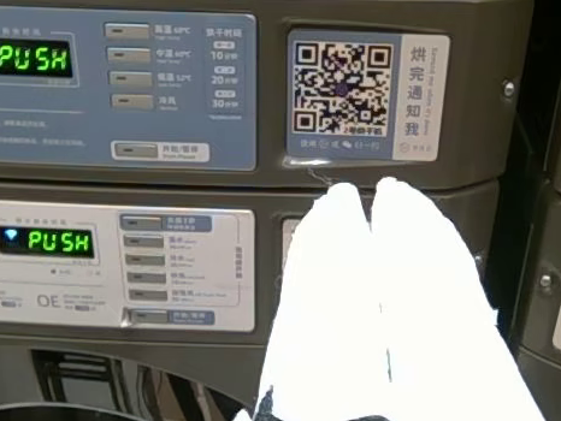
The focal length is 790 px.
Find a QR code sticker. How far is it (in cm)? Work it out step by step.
Location: (341, 77)
Edge pixels: (293, 86), (390, 90)
Apparent span = sqrt((390 - 293)**2 + (90 - 86)**2) = 97 px
Real span ~ 6.2 cm
Distance from the camera = focal length * real span / apparent span = 790 * 6.2 / 97 = 50.5 cm
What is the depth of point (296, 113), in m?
0.503
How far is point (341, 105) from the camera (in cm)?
50.2
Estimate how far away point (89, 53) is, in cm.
48.1
